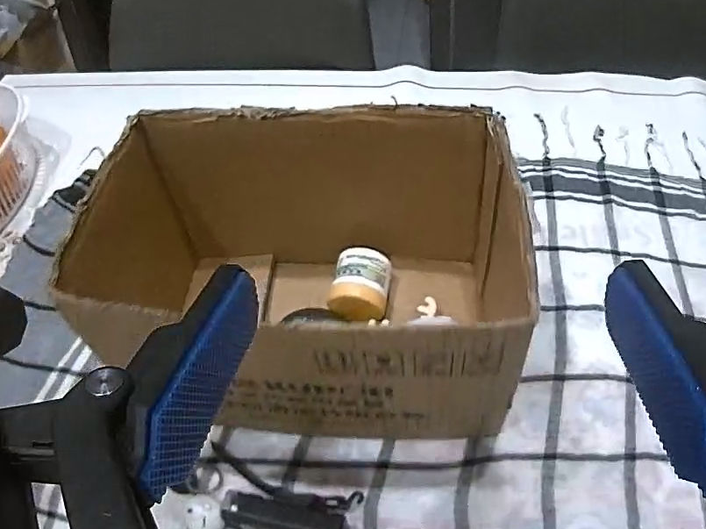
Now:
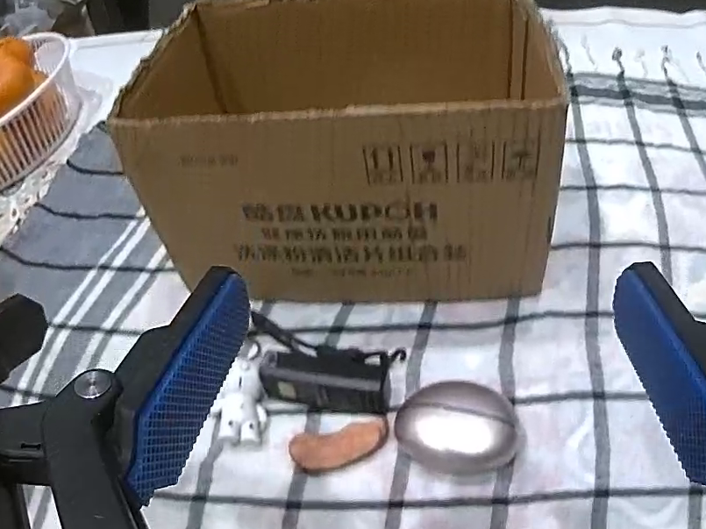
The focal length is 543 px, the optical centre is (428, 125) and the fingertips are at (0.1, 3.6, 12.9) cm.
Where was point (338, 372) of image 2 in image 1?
[296, 520]
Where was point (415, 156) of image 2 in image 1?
[369, 359]
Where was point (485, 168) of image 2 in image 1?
[444, 368]
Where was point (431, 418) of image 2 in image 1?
out of view
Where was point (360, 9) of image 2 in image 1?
[318, 131]
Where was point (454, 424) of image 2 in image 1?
out of view
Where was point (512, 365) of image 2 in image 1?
[467, 509]
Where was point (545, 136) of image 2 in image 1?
[509, 346]
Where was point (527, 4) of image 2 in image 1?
[502, 140]
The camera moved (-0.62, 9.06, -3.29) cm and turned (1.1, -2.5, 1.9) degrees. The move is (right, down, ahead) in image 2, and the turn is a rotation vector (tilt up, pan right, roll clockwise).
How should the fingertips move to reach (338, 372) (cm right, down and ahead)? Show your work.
Same point in image 1: (296, 520)
Lens distortion: too large to triangulate
Depth ≈ 26.0 cm
Right of the camera ≈ -4.7 cm
Down from the camera ≈ 12.9 cm
From the fingertips = (right, down, depth) - fingertips = (-4.7, 12.9, 26.0) - (0.1, 3.6, 12.9) = (-4.8, 9.3, 13.1) cm
Would the fingertips close on that exact spot? no
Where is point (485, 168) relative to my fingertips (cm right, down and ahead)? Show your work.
Same point in image 1: (444, 368)
Lens distortion: too large to triangulate
Depth ≈ 25.2 cm
Right of the camera = (x - centre x) × depth / focal length = (485 - 428) × 25.2 / 543 = 2.6 cm
Down from the camera = (y - centre y) × depth / focal length = (168 - 125) × 25.2 / 543 = 2.0 cm
From the fingertips = (right, down, depth) - fingertips = (2.6, 2.0, 25.2) - (0.1, 3.6, 12.9) = (2.5, -1.6, 12.3) cm
Would the fingertips close on that exact spot? no
